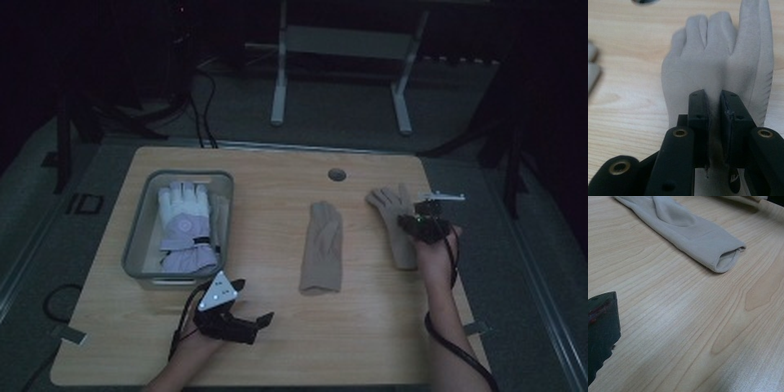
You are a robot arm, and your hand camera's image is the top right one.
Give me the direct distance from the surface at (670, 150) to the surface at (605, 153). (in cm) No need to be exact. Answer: Somewhere around 12 cm.
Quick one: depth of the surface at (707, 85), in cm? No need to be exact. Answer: I'd say 12 cm.
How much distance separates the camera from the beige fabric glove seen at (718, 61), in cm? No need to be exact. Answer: 14 cm from the camera.
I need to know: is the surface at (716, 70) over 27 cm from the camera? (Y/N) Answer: N.
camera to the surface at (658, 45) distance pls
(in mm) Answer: It's 208 mm away.
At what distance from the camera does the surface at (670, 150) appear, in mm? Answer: The depth is 62 mm.
